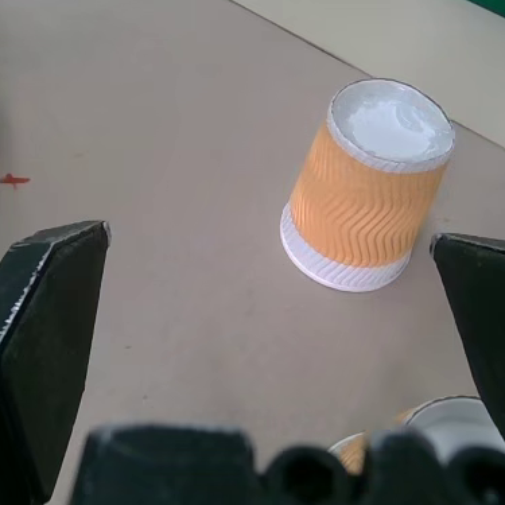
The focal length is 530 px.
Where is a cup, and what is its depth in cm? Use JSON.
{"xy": [354, 213], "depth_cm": 23.8}
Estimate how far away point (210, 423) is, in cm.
22.7
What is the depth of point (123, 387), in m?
0.23
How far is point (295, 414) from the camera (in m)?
0.23
